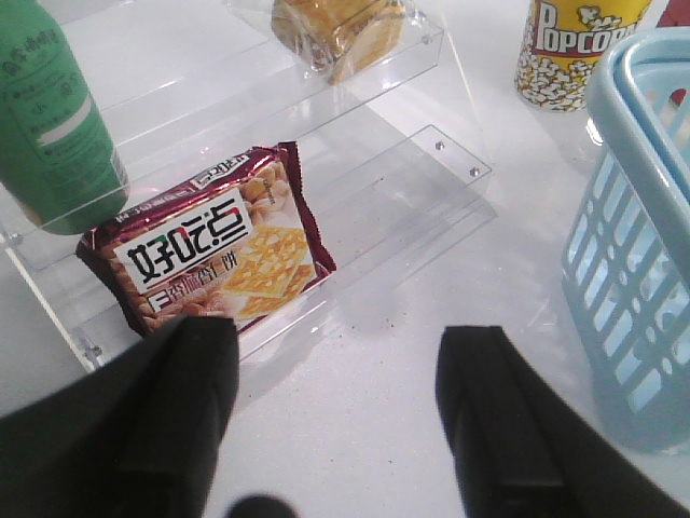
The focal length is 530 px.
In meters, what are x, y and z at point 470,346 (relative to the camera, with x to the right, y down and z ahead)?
(0.024, 0.022, 0.103)

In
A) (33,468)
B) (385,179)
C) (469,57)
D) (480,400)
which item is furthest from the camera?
(469,57)

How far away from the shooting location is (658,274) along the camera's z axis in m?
0.287

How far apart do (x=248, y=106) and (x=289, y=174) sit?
0.246 metres

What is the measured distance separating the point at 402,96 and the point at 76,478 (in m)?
0.549

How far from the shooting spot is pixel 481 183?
49.6 centimetres

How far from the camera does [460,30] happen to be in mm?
655

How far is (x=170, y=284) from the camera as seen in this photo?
326mm

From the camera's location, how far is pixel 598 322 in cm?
36.7

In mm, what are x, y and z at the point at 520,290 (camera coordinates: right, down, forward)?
(140, 45, 425)

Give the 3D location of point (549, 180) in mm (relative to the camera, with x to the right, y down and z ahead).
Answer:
(191, -51, 499)

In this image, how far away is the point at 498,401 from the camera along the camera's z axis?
8.8 centimetres

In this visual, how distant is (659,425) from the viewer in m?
0.317

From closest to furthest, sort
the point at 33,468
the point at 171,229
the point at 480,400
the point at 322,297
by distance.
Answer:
the point at 33,468 < the point at 480,400 < the point at 171,229 < the point at 322,297

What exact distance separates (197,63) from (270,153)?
331mm

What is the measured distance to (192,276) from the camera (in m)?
0.334

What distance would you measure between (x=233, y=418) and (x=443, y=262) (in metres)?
0.205

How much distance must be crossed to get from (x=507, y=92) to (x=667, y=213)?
0.371 metres

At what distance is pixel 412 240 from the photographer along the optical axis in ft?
1.499

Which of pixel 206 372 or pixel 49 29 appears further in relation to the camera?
pixel 49 29

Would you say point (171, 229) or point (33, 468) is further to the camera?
point (171, 229)

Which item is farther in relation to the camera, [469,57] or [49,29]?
[469,57]

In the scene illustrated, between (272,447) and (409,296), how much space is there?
0.152m
